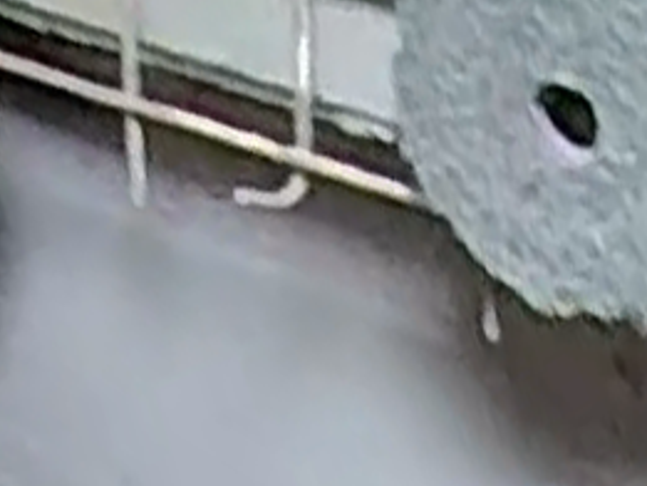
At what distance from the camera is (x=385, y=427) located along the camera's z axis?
59.3 cm

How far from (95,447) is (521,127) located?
0.29m

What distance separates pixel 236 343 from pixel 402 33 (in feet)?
0.63

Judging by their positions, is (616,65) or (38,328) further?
(38,328)

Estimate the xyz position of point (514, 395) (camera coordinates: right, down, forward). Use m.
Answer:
(0.053, 0.042, 0.538)

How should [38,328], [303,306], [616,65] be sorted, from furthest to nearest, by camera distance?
[38,328] → [303,306] → [616,65]

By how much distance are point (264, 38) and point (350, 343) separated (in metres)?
0.13

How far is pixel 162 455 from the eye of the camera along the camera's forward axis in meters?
0.65

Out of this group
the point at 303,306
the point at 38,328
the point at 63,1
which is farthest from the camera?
the point at 38,328

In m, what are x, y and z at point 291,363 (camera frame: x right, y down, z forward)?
(-0.010, 0.037, 0.599)

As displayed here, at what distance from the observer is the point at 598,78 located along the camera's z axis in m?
0.40

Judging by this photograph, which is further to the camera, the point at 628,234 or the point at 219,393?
the point at 219,393

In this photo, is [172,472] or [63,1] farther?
[172,472]

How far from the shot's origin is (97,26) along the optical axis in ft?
1.69

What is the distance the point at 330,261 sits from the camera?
563 mm

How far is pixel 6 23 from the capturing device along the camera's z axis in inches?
21.17

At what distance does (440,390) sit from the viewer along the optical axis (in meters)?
0.56

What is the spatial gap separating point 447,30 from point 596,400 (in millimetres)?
141

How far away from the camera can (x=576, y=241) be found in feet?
1.35

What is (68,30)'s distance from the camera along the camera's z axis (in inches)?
20.75

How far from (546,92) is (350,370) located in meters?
0.19

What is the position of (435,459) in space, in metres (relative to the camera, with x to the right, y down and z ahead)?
(0.033, 0.065, 0.584)

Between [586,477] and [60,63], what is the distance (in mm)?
183
